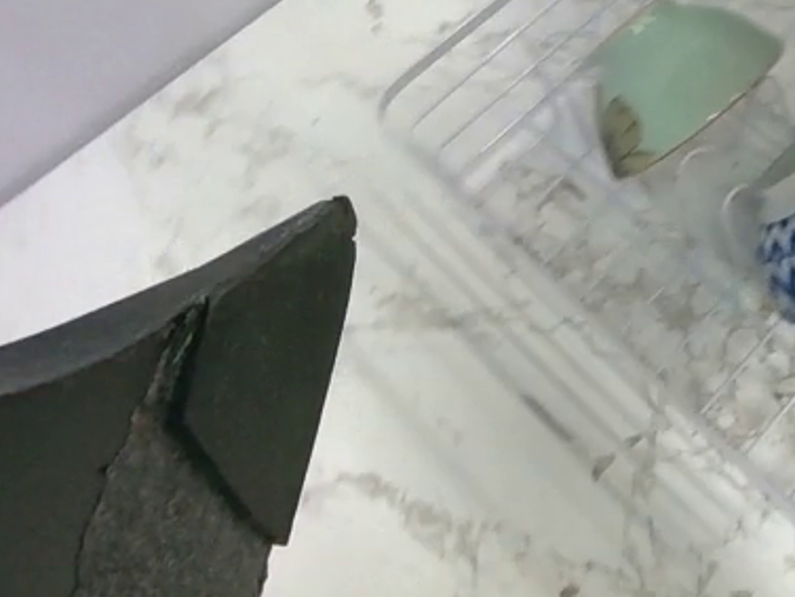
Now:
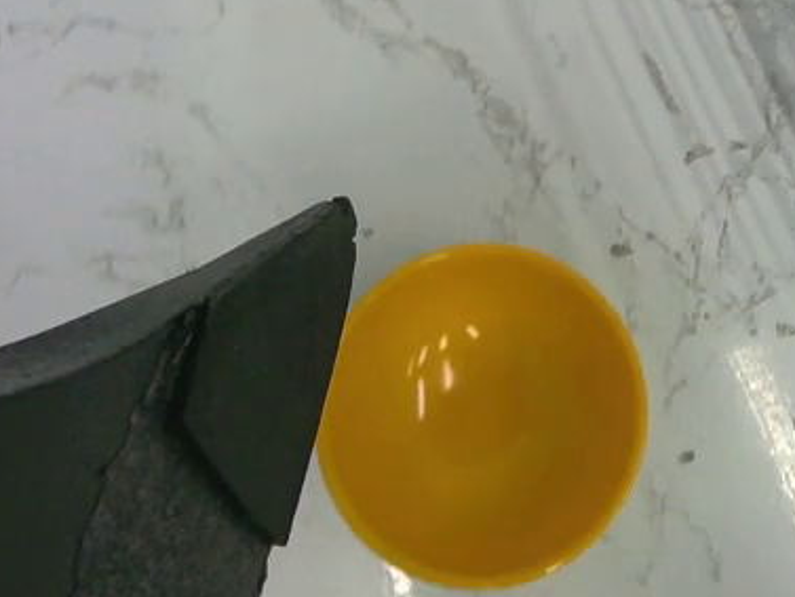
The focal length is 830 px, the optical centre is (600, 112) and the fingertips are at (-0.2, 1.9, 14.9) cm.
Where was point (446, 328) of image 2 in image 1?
out of view
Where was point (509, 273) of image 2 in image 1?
out of view
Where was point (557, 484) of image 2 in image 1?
out of view
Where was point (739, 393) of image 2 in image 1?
out of view
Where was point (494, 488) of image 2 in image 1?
out of view
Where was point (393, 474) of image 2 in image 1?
out of view
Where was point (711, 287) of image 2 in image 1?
[660, 589]
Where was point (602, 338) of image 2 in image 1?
out of view
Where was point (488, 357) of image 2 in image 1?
out of view
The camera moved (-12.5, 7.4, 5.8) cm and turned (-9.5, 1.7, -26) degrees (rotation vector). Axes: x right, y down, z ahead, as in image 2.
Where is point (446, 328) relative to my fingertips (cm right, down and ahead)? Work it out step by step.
In image 1: out of view, so can't triangulate
Depth ≈ 31.2 cm
Right of the camera = (x - centre x) × depth / focal length = (446 - 600) × 31.2 / 830 = -5.8 cm
Down from the camera = (y - centre y) × depth / focal length = (328 - 112) × 31.2 / 830 = 8.1 cm
Offset = (right, down, depth) - fingertips = (-5.8, 8.1, 31.2) - (-0.2, 1.9, 14.9) = (-5.6, 6.2, 16.3) cm
Would closing now pinch that exact spot? no
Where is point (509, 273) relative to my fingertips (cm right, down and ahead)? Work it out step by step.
In image 1: out of view, so can't triangulate
Depth ≈ 30.8 cm
Right of the camera = (x - centre x) × depth / focal length = (509 - 600) × 30.8 / 830 = -3.4 cm
Down from the camera = (y - centre y) × depth / focal length = (273 - 112) × 30.8 / 830 = 6.0 cm
Offset = (right, down, depth) - fingertips = (-3.4, 6.0, 30.8) - (-0.2, 1.9, 14.9) = (-3.2, 4.1, 15.9) cm
Would closing now pinch that exact spot? no
